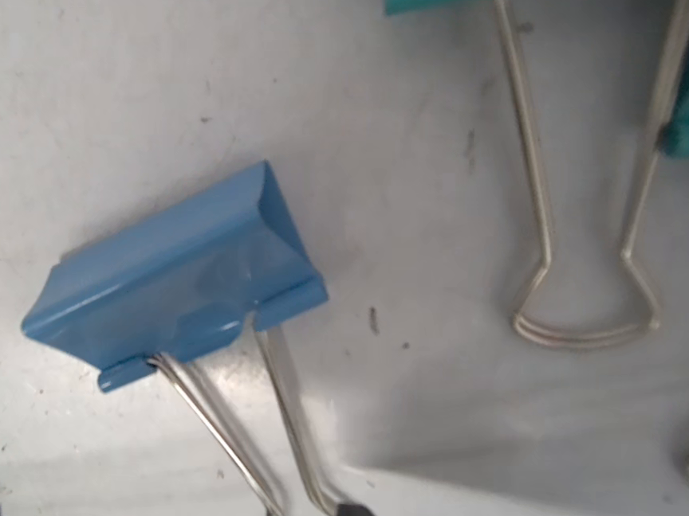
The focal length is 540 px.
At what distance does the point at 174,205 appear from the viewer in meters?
0.10

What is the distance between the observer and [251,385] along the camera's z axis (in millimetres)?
109

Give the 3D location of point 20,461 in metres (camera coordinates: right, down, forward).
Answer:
(-0.079, 0.048, 0.118)

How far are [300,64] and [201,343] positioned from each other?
0.05 metres

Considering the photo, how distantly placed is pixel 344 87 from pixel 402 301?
0.04m

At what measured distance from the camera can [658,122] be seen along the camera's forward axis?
9.1 centimetres

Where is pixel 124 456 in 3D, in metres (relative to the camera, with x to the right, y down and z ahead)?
(-0.050, 0.043, 0.116)

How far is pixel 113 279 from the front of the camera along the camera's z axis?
86mm

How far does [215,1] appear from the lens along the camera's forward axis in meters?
0.09

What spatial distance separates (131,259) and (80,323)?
0.051 feet

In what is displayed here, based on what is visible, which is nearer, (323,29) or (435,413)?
(323,29)

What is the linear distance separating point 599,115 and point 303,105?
4.2cm

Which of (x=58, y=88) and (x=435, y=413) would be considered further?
(x=435, y=413)

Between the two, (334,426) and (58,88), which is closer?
(58,88)

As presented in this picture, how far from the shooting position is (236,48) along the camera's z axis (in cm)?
8.9

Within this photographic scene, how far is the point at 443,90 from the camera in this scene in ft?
0.30

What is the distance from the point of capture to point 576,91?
92 mm

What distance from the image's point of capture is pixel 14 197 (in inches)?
3.79

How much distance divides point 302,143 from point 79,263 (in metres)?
0.05

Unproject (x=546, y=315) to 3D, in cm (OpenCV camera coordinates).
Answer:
(3.0, 0.8, 10.4)
